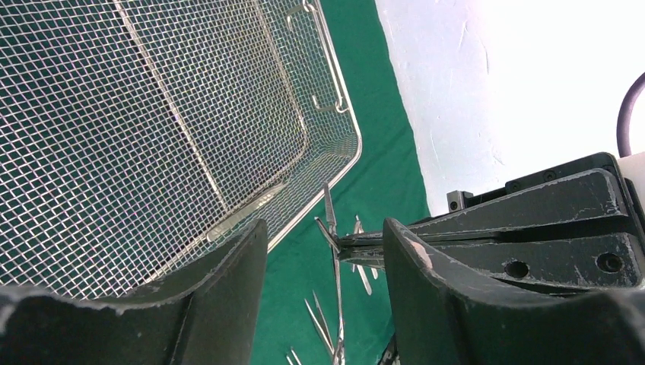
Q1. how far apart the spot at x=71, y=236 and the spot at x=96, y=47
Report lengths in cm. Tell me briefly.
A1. I'd say 13.4 centimeters.

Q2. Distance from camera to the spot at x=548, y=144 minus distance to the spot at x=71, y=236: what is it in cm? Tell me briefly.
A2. 39.8 centimeters farther.

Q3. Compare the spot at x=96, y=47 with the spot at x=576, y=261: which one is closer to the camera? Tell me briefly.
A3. The spot at x=576, y=261.

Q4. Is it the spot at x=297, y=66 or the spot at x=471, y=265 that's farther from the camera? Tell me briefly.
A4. The spot at x=297, y=66, it's more distant.

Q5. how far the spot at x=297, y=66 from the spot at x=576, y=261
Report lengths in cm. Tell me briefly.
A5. It comes to 34.5 centimeters.

